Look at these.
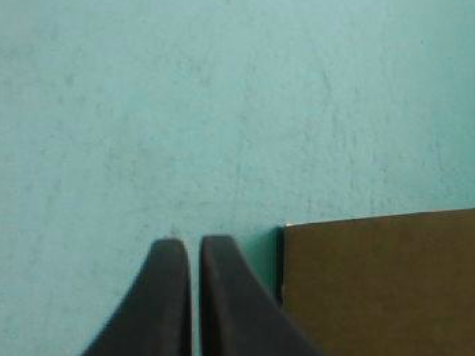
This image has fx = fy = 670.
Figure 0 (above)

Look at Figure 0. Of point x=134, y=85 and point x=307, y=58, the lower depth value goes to point x=134, y=85.
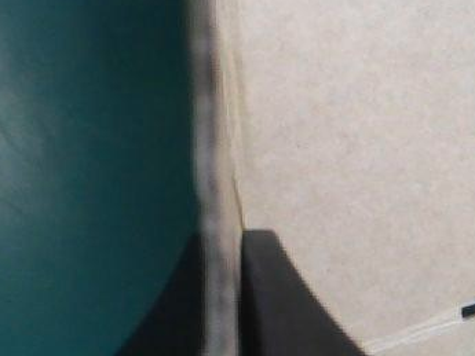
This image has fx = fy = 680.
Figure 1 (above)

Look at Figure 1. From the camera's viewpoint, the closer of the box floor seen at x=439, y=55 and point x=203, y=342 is point x=203, y=342.
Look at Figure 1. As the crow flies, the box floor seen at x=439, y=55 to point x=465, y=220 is 5.2 centimetres.
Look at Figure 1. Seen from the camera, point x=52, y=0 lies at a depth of 17.1 centimetres.
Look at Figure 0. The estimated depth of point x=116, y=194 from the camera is 27.6 centimetres.
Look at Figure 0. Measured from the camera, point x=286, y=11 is 38.0 centimetres away.
